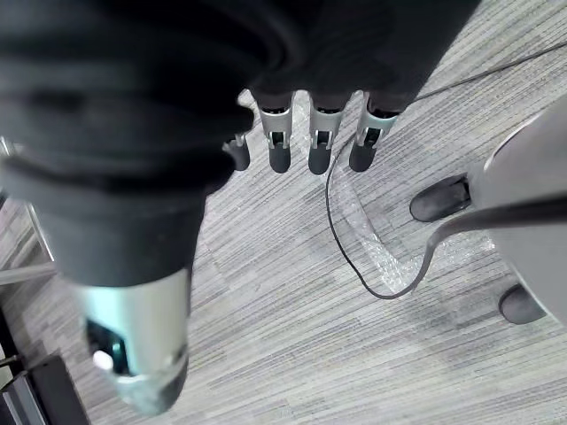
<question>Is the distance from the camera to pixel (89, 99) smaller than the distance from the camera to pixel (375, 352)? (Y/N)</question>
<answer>Y</answer>
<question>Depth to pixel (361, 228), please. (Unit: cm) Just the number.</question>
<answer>62.4</answer>
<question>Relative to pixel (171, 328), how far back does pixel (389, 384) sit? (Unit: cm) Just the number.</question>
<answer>55.0</answer>
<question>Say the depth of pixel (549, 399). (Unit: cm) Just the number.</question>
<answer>49.6</answer>
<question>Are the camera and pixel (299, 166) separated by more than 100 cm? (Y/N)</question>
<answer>N</answer>
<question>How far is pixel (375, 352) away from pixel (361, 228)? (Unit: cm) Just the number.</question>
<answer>29.3</answer>
